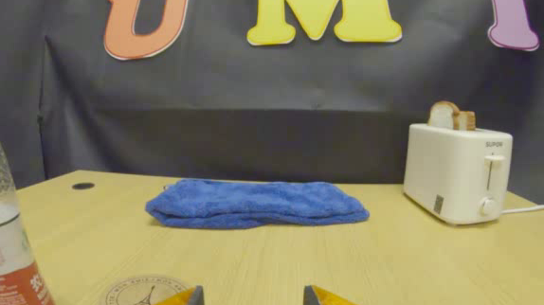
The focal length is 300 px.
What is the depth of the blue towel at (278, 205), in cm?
47.2
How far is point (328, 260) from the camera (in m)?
0.334
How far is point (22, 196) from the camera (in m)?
0.517
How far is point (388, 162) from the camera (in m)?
0.625
